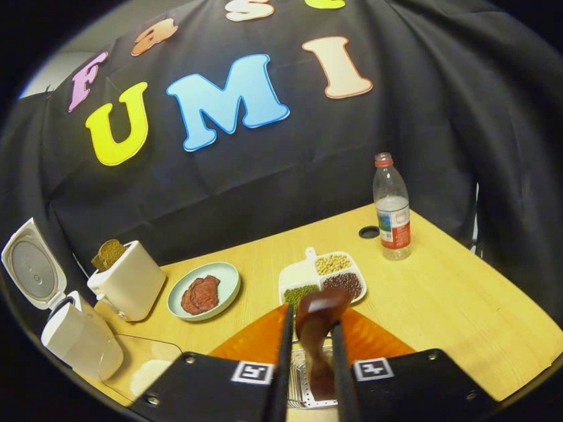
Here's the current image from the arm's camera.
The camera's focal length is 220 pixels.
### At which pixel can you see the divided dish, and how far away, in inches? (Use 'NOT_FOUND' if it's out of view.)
(x=322, y=278), 15.1 inches

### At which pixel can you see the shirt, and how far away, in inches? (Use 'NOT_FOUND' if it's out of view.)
NOT_FOUND

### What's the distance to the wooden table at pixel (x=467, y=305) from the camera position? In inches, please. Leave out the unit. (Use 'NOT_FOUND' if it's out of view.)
7.9

